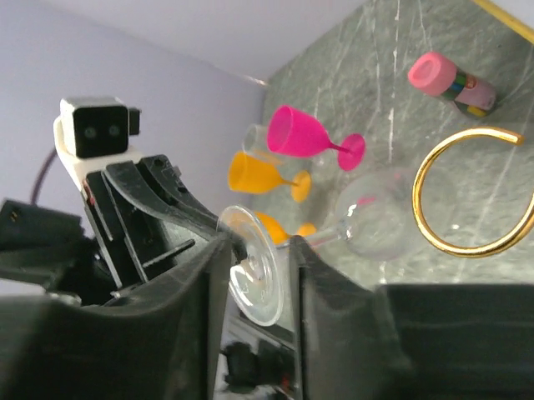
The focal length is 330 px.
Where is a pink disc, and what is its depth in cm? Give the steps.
Position in the image: (349, 160)
Endpoints: (347, 170), (355, 133)
Span in pixels = √((355 - 347)² + (170 - 133)²) = 38 px
True span ≈ 7.2 cm
Depth = focal length · true span / span in pixels = 330 · 7.2 / 38 = 62.5 cm
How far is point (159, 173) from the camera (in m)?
0.238
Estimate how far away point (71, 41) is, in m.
0.798
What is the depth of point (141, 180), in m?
0.230
